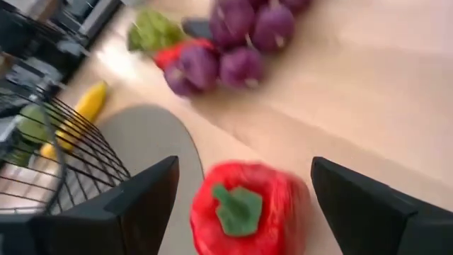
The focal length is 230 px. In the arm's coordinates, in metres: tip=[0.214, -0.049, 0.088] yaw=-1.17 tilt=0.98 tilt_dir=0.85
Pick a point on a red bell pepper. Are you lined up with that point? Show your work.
Red bell pepper: pixel (247, 205)
Going straight down, the gripper lands at: (277, 182)
Error right in the image ~ -0.018 m
Error up in the image ~ -0.013 m
Image right, in the arm's axes = (cos(yaw), sin(yaw)) = (cos(-1.17), sin(-1.17)) = (0.390, -0.921)
Image up, in the arm's axes = (-sin(yaw), cos(yaw)) = (0.921, 0.390)
Move = error right * image right + error up * image up = -0.018 * (0.390, -0.921) + (-0.013) * (0.921, 0.390) = (-0.019, 0.012) m
New position = tip + move = (0.214, -0.049) + (-0.019, 0.012) = (0.195, -0.037) m
Length of the move = sqrt((-0.019)**2 + 0.012**2) = 0.022 m
Lined up (within 0.02 m)? 0.022 >= 0.02, so no
